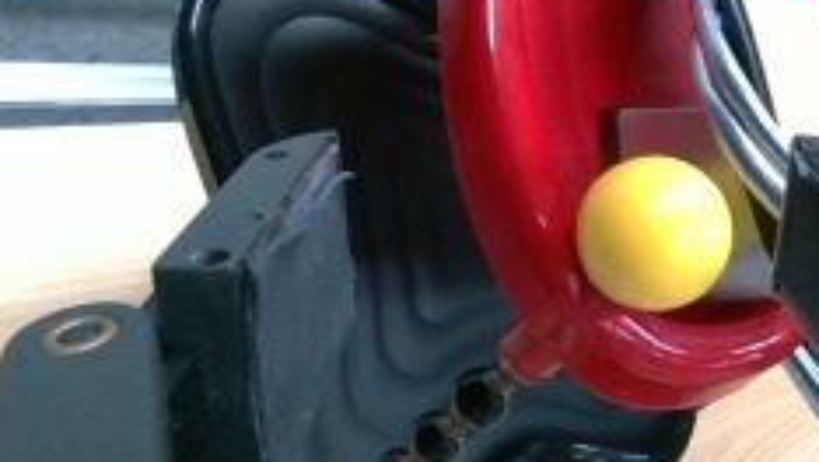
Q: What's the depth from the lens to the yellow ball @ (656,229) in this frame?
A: I'd estimate 14.6 centimeters.
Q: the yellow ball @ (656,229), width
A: Looks like 3.0 centimeters.
